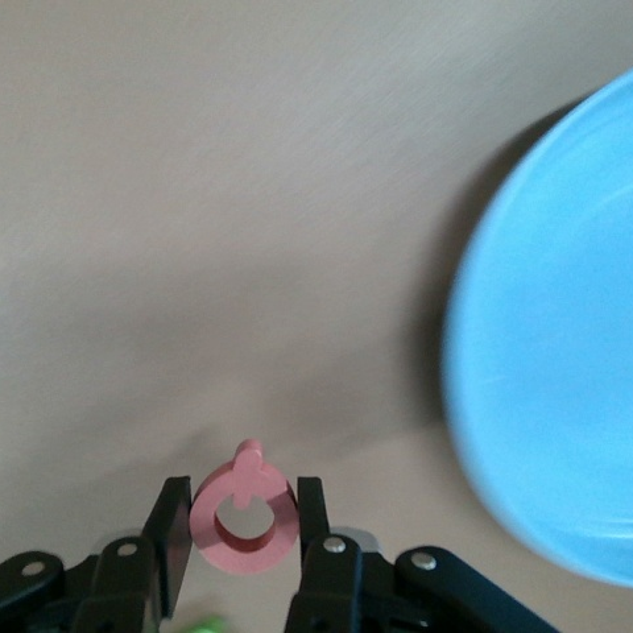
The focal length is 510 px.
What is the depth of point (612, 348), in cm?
20.0
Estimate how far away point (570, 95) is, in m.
0.186
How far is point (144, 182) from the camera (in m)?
0.186
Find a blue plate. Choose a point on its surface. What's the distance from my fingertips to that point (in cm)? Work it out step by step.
Where the fingertips would meet: pixel (242, 504), depth ≈ 16.4 cm
Blue plate: pixel (570, 350), depth ≈ 19.9 cm
Forward = object depth - fingertip depth = 19.9 - 16.4 = 3.5 cm
Right of the fingertips ≈ 12.6 cm
Down from the fingertips ≈ -4.7 cm
Total distance = √(forward² + right² + down²) = √(3.5² + 12.6² + (-4.7)²) = 13.9 cm
